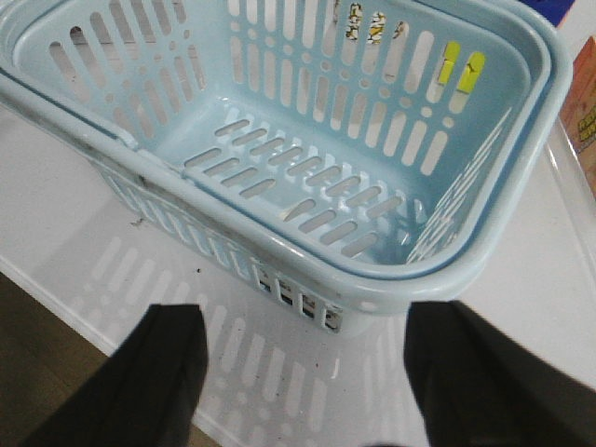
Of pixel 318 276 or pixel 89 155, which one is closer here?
pixel 318 276

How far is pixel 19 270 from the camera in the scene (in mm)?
392

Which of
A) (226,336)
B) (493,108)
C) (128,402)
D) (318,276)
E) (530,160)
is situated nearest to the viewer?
(128,402)

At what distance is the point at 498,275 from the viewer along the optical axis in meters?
0.40

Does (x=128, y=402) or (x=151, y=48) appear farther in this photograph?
(x=151, y=48)

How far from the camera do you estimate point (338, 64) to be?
38.4 cm

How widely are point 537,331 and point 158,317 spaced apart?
0.36m

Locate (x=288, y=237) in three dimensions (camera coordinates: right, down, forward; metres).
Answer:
(-0.003, 0.011, 0.204)

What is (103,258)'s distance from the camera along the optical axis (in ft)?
1.31

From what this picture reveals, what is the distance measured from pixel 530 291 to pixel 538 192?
108 millimetres

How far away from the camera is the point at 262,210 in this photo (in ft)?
0.70

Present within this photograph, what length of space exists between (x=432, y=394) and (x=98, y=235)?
0.38m

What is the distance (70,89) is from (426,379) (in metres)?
0.32

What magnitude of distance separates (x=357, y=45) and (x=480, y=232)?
211 millimetres

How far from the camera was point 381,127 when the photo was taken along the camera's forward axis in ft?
1.33

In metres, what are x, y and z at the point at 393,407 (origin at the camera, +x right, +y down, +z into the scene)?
(0.073, 0.145, 0.343)

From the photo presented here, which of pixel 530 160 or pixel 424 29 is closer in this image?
pixel 530 160

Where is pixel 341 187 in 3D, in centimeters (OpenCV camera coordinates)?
(4.4, -2.4, 43.3)

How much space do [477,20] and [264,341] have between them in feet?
0.90

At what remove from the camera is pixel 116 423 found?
0.07 meters

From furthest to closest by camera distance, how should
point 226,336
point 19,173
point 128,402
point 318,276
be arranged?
point 19,173 > point 226,336 > point 318,276 > point 128,402

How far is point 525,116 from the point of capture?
247 mm

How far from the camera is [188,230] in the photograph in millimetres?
351
